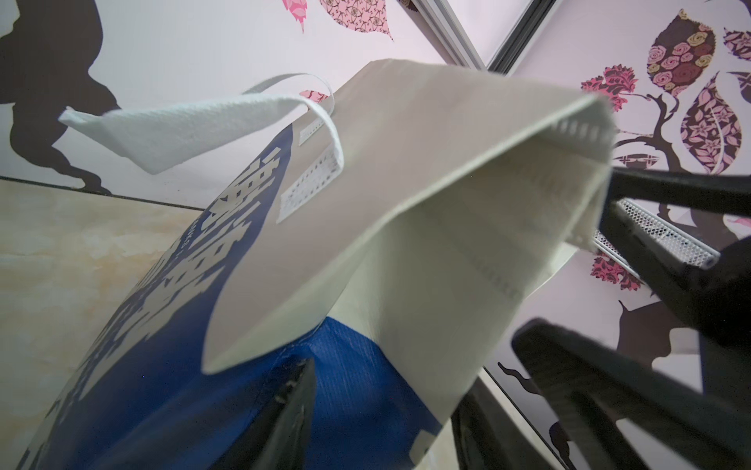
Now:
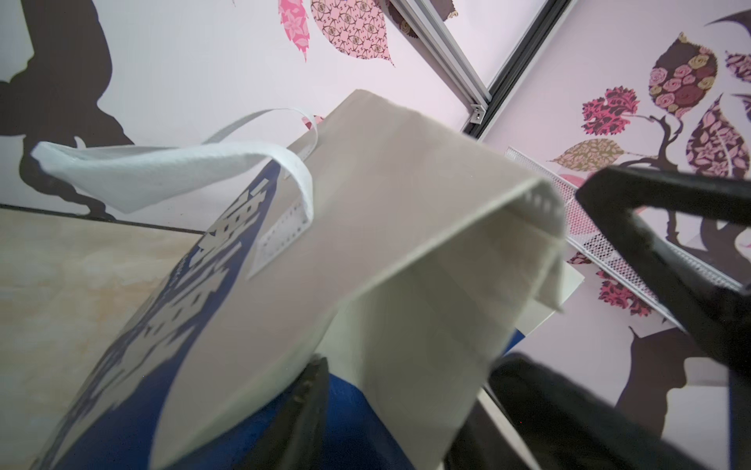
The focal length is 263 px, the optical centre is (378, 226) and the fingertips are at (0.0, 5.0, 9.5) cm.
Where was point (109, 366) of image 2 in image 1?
[129, 315]
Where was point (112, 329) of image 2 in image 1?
[116, 296]
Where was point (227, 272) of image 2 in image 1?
[250, 224]
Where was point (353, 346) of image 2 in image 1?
[369, 298]
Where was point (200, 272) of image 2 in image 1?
[217, 230]
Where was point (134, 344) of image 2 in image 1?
[153, 294]
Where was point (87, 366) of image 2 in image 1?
[93, 331]
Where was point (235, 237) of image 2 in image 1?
[250, 200]
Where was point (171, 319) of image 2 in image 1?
[193, 268]
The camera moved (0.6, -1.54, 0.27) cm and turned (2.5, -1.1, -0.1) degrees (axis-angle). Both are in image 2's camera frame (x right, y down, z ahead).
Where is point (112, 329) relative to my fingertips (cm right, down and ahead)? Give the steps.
In image 1: (116, 296)
Lens distortion: small, but non-square pixels can throw off triangulation
Depth ≈ 22.1 cm
Right of the camera ≈ -22.4 cm
Down from the camera ≈ 8.1 cm
Offset = (right, down, depth) - fingertips = (-22.4, 8.1, 22.1) - (0.0, 5.0, 9.5) = (-22.4, 3.1, 12.6) cm
Between the fingers? no
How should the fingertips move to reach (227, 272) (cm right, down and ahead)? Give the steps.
In image 1: (250, 224)
Lens distortion: small, but non-square pixels can throw off triangulation
Depth ≈ 10.6 cm
Right of the camera = (x - centre x) · depth / focal length = (227 - 378) · 10.6 / 263 = -6.1 cm
Down from the camera = (y - centre y) · depth / focal length = (272 - 226) · 10.6 / 263 = 1.9 cm
Offset = (right, down, depth) - fingertips = (-6.1, 1.9, 10.6) - (0.0, 5.0, 9.5) = (-6.1, -3.1, 1.1) cm
Between the fingers? no
